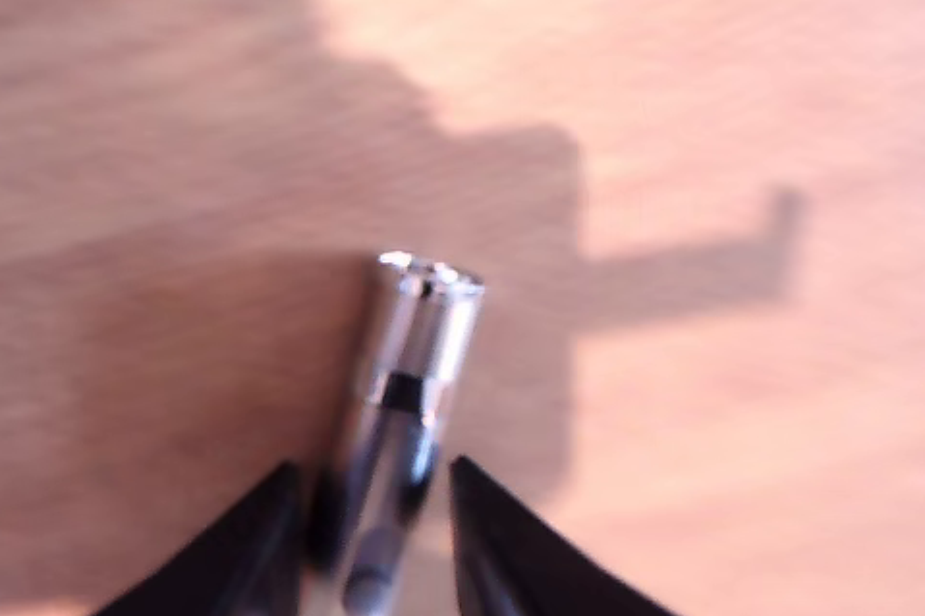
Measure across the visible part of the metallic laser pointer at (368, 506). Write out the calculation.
Physical size ≈ 1.6 cm
Edges: (318, 493), (415, 519)
Size in the image = sqrt((415 - 318)^2 + (519 - 493)^2) = 100 px
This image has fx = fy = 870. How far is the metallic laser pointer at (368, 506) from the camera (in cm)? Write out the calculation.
Distance = focal length * physical size / size in the image = 870 * 1.6 / 100 = 13.9 cm
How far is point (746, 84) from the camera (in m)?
0.14
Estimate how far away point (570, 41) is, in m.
0.14
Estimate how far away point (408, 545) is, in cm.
14.4
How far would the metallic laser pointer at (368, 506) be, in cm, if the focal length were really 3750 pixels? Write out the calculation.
Distance = focal length * physical size / size in the image = 3750 * 1.6 / 100 = 60.0 cm
